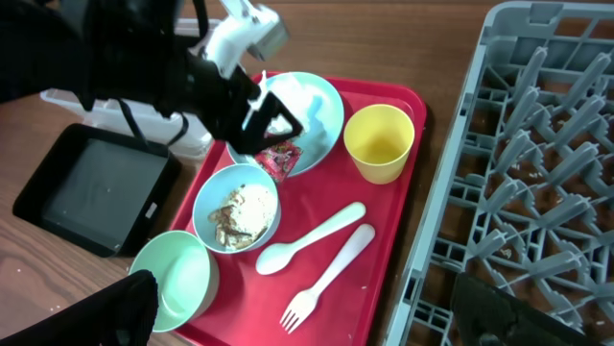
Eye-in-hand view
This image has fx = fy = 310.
What's the horizontal direction, as seen in this image, that the bowl near (176, 256) should be moved to line up with the gripper?
right

Must the gripper travel right to line up horizontally with the red wrapper, which stays where it is? Yes or no?
no

Would a straight-line move of 19 cm from the gripper's fingertips be too short to reach the plate near (317, 142)? Yes or no?
yes

In the wrist camera image, which vertical direction is the plate near (317, 142) from the bowl near (176, 256)? Reply with down or up.
up

